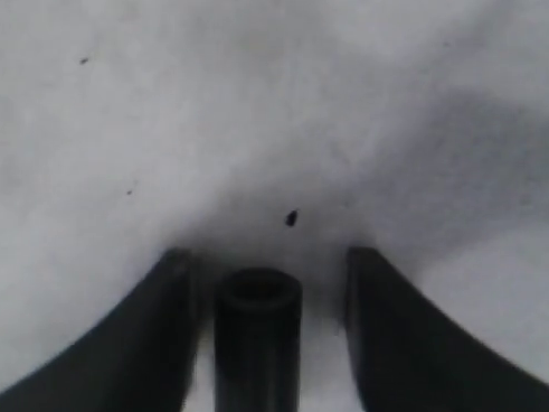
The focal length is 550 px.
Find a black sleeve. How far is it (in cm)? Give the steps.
Pixel: (257, 340)
Opposite edges: (215, 346), (299, 346)
Span in pixels = 299 - 215 = 84 px
Real span ≈ 1.7 cm
Depth = focal length · real span / span in pixels = 550 · 1.7 / 84 = 11.1 cm
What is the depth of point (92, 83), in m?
0.110
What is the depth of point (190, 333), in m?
0.109
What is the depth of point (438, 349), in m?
0.077
